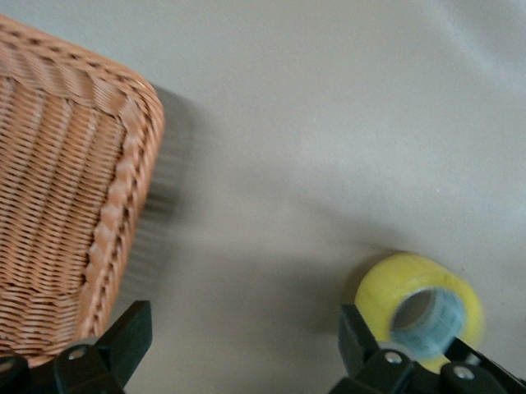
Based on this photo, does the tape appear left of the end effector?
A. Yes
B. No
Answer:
B. No
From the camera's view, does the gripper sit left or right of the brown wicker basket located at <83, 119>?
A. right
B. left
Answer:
A. right
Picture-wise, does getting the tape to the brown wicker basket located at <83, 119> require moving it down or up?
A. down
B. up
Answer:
B. up
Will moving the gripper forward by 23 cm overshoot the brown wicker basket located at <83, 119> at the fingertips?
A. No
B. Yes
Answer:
B. Yes
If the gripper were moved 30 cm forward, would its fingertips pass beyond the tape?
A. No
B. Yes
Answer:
B. Yes
